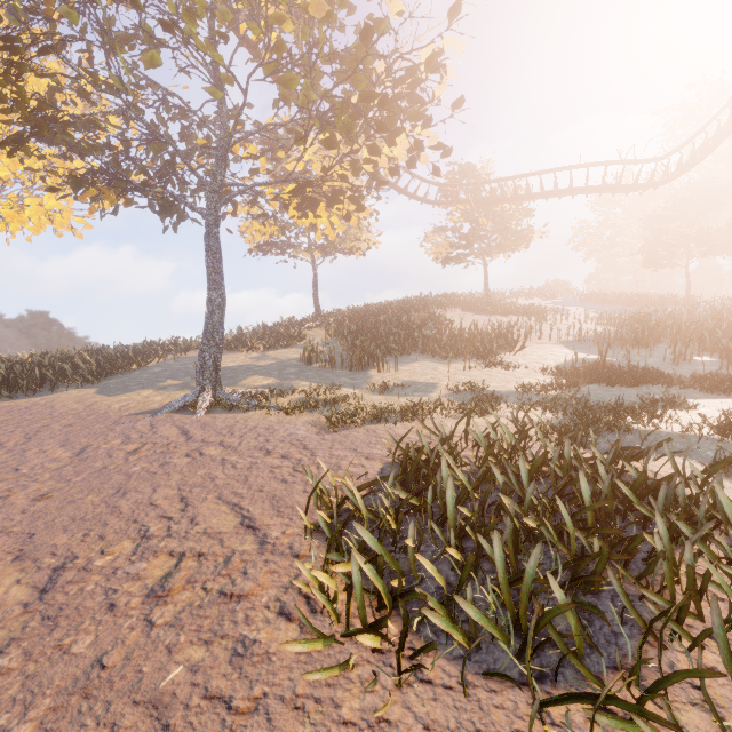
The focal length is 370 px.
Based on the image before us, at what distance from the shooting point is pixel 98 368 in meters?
16.2

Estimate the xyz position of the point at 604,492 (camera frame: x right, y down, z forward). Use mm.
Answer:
(2970, 1574, 4559)

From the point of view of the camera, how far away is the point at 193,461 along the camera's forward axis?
23.6 ft

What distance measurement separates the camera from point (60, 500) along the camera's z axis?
18.7 ft

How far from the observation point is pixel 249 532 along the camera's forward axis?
4699 millimetres

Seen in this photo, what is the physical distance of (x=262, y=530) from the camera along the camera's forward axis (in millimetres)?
4750

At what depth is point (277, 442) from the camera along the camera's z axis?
8188 mm

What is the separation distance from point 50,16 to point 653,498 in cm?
1890

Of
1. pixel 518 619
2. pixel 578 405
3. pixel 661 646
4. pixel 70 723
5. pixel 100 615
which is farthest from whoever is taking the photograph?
pixel 578 405

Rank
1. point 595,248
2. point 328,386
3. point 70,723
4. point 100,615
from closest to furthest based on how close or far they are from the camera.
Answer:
point 70,723
point 100,615
point 328,386
point 595,248

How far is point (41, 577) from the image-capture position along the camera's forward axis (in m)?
3.92

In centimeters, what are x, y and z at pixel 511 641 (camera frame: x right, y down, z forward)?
(116, 219, 292)

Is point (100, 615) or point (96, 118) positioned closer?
point (100, 615)

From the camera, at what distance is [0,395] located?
1285cm

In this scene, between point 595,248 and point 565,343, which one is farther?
point 595,248

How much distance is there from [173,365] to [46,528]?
15.5m

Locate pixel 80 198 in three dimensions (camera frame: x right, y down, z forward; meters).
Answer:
(-10.85, -6.37, 13.91)

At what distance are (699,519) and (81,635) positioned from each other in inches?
233

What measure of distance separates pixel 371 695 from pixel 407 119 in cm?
1423

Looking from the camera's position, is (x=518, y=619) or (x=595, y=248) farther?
(x=595, y=248)

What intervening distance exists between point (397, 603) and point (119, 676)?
222 cm

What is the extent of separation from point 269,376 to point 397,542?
12587mm

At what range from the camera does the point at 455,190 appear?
102 ft
